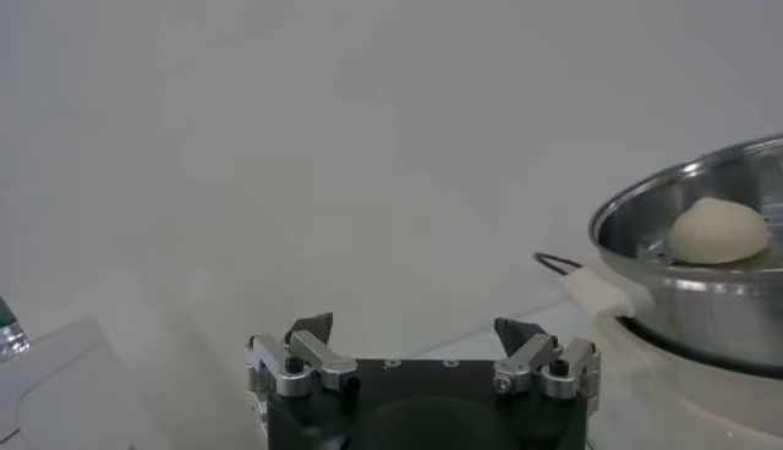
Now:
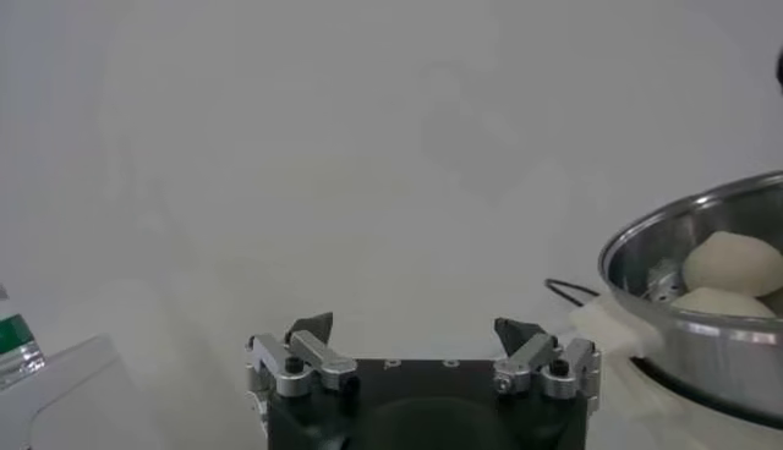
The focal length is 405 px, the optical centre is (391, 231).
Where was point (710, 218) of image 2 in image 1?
[696, 185]
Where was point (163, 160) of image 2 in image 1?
[145, 138]
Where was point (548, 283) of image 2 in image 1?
[537, 256]
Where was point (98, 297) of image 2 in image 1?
[82, 280]
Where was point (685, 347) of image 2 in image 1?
[673, 304]
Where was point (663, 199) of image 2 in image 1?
[649, 172]
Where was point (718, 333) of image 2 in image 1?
[705, 288]
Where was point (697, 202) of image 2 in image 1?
[685, 170]
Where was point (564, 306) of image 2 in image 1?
[552, 279]
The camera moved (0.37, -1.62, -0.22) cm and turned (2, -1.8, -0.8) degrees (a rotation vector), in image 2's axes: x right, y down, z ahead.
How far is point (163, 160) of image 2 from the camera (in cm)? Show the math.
Match in image 1: (145, 138)
Lens distortion: small
Without the rotation = (145, 138) rotated by (-2, 1.8, 0.8) degrees = (165, 151)
Disparity in y = 151 - 160 = -9 px, too small to triangulate
Estimated depth ≈ 68.0 cm
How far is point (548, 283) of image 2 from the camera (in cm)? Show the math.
Match in image 1: (537, 256)
Lens distortion: small
Without the rotation = (537, 256) rotated by (-2, 1.8, 0.8) degrees = (552, 273)
Disparity in y = 273 - 283 = -10 px
Pixels from centre = 273 - 231 = 42 px
Depth = (focal length * move down - pixels from centre * move ahead) / disparity = (405 * (-1.62) - 42 * (-0.22)) / (-10) = (-656.1 - (-9.24)) / (-10) = -646.86 / (-10) = 64.7 cm
